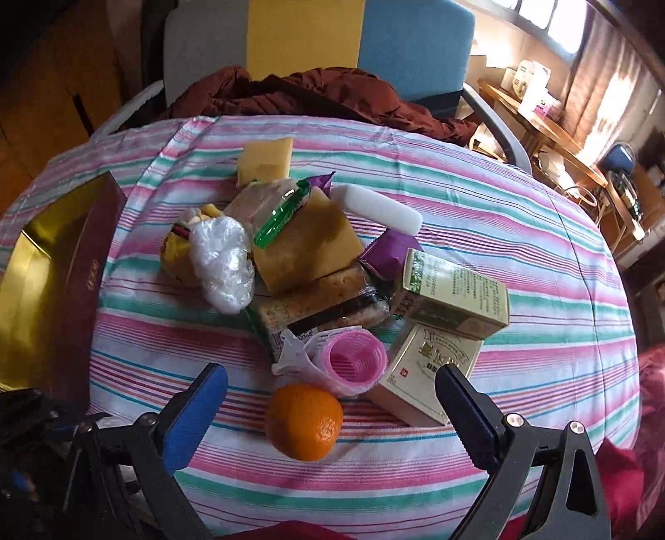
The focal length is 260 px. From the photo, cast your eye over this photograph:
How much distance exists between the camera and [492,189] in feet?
0.996

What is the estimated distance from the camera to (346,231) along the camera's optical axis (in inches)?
6.44

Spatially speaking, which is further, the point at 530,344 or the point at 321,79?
the point at 321,79

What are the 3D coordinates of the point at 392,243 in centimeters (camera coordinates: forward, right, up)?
(20.5, 5.1, 3.9)

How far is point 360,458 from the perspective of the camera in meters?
0.152

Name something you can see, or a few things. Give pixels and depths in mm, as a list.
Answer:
- pink roller (353, 364): 140 mm
- brown jacket (316, 94): 368 mm
- striped cloth (499, 233): 265 mm

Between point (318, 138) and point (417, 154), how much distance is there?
14.2 cm

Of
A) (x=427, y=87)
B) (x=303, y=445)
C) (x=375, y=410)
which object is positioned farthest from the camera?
(x=427, y=87)

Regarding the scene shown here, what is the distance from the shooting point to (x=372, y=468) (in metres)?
0.149

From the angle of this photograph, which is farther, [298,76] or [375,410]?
[298,76]

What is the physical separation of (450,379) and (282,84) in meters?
0.547

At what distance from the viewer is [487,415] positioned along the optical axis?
0.219 feet

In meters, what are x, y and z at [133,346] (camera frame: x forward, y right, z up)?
(0.169, -0.172, -0.049)

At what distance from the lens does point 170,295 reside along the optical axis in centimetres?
19.4

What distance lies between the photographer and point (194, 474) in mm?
132

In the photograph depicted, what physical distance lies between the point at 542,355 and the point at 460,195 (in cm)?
22.0

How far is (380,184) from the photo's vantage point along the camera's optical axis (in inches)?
10.92

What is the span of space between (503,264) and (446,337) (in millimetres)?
164
